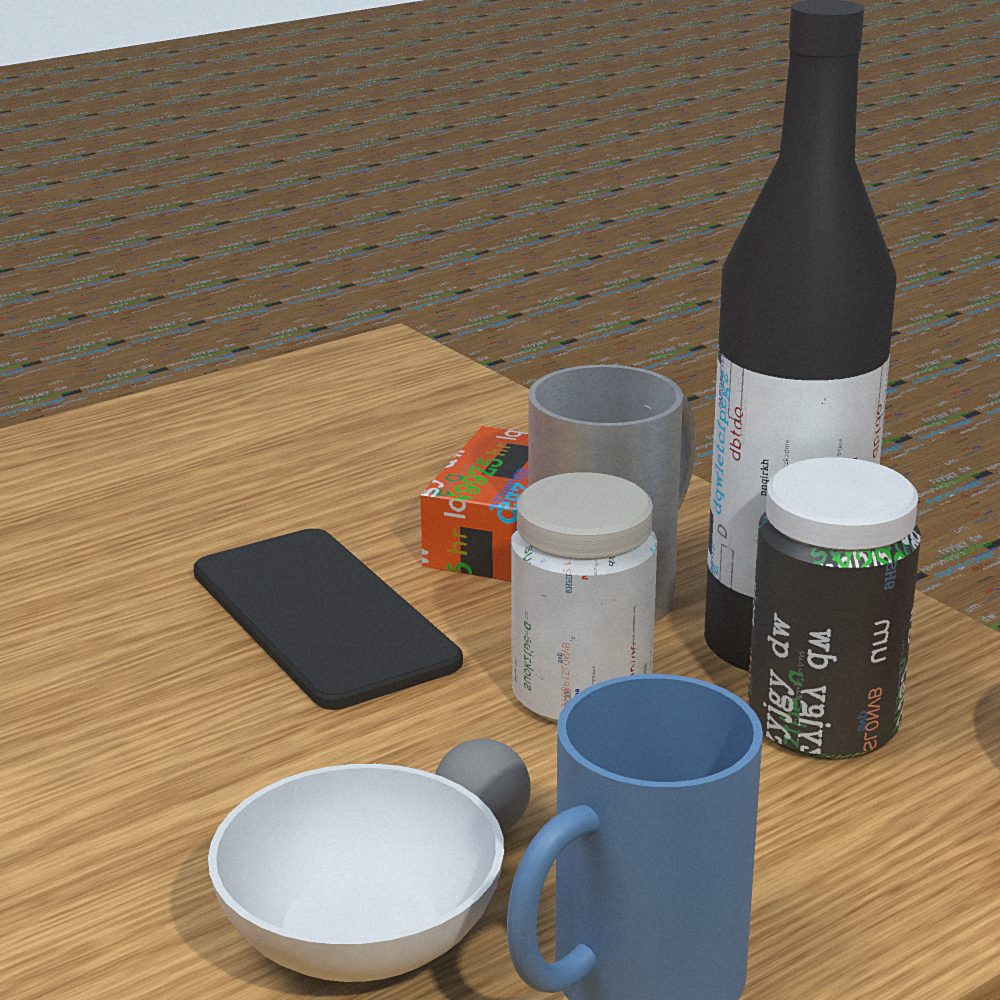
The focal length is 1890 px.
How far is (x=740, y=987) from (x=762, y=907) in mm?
53

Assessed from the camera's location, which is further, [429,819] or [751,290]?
[751,290]

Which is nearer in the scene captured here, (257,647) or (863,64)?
(257,647)

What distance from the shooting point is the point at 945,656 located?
0.898 metres

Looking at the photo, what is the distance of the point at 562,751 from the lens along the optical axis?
64.6 cm

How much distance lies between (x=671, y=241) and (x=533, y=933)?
3334 millimetres

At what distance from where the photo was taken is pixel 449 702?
86.4 cm

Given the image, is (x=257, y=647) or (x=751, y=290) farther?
(x=257, y=647)

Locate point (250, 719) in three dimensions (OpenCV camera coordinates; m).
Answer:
(-0.112, 0.099, 0.852)

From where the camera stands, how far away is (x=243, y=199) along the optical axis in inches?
163.35

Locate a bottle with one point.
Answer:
(797, 316)

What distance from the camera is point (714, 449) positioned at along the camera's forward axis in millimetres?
868

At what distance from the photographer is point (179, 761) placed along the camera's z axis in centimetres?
82.3

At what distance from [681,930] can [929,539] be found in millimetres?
2123

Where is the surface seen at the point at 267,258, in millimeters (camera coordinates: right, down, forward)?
(-467, -485, 3798)

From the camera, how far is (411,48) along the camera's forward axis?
541.9cm

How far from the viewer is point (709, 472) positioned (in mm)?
2899

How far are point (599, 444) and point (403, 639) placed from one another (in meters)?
0.132

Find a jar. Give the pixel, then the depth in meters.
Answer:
(833, 606), 0.782 meters
